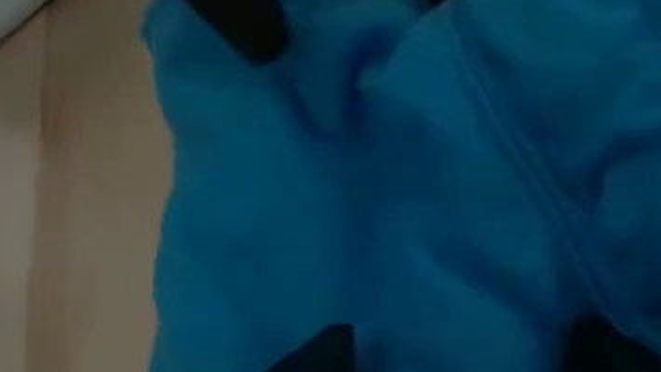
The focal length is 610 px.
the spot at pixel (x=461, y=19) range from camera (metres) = 0.113
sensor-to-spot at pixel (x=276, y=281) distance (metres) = 0.118
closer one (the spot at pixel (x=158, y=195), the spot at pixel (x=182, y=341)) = spot at pixel (x=182, y=341)
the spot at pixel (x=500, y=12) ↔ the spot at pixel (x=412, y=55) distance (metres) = 0.018
